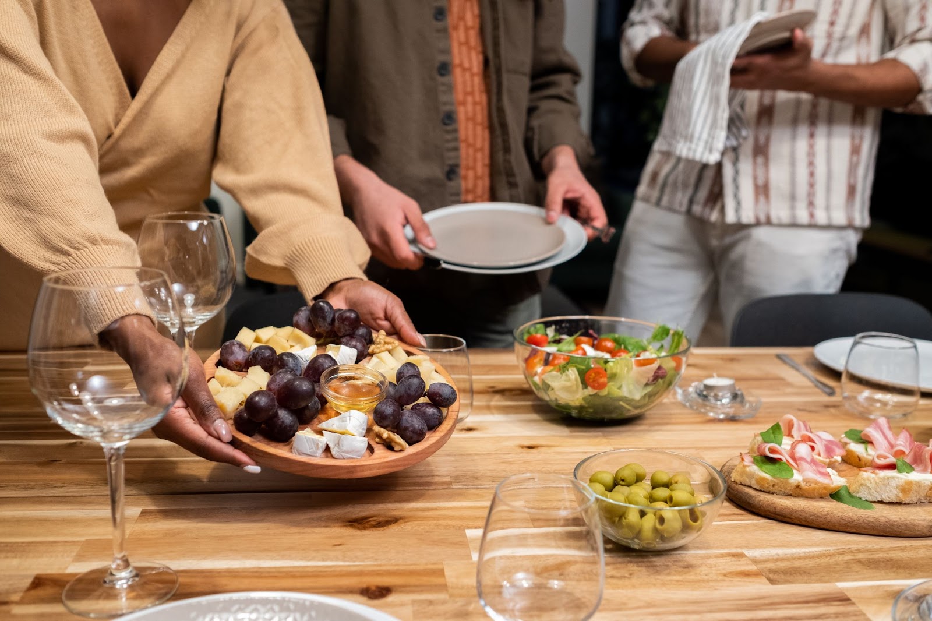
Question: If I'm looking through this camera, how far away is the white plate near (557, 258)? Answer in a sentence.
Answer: The camera is 1.68 metres from the white plate near (557, 258).

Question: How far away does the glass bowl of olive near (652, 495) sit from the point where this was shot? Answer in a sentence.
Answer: It's roughly 1.16 metres from the lens.

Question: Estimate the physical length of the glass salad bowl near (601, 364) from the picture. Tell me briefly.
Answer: close to 0.19 metres

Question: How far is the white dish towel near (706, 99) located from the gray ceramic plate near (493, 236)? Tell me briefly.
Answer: Just about 0.39 metres.

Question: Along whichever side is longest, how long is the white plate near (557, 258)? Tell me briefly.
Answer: Around 0.25 metres, longest side.

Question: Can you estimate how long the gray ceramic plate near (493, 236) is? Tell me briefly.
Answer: Probably 0.19 metres.

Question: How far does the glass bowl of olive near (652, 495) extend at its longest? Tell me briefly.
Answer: Somewhere around 0.14 metres.

